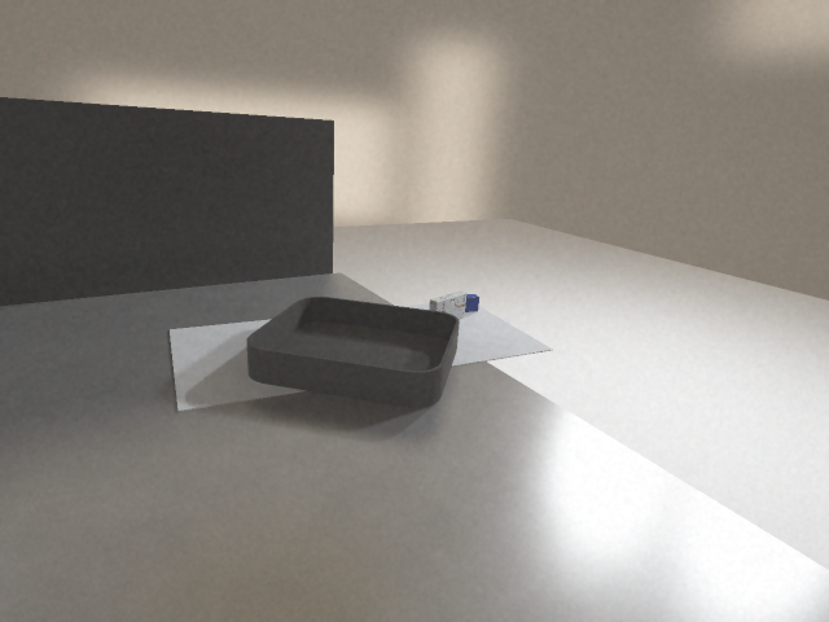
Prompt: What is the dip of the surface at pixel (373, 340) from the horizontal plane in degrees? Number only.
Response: 0

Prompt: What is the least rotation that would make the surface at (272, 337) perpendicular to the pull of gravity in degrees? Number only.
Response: 89

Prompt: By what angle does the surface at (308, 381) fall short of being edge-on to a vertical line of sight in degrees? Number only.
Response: 0

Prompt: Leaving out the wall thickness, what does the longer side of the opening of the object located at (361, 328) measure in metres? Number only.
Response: 0.255

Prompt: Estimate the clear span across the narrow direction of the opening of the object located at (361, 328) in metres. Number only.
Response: 0.219

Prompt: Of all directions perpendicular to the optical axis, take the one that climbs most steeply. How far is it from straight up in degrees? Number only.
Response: 20

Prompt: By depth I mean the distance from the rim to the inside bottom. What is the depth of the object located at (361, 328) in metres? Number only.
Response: 0.043

